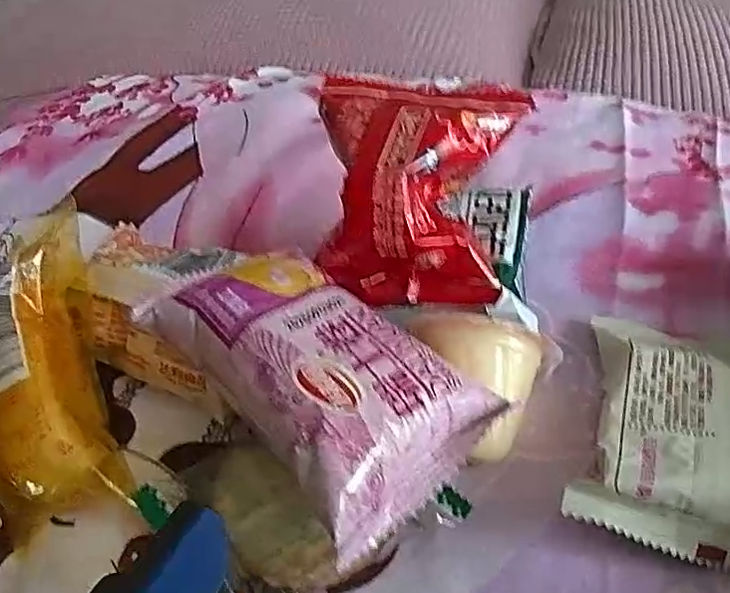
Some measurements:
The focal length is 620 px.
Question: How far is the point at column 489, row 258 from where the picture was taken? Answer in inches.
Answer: About 7.5 inches.

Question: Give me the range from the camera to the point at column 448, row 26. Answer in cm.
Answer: About 45.8 centimeters.

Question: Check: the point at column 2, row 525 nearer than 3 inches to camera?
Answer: Nope.

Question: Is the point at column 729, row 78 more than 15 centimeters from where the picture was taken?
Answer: Yep.

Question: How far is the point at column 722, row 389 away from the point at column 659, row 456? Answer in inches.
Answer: About 1.3 inches.

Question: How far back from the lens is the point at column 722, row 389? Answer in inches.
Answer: About 6.4 inches.

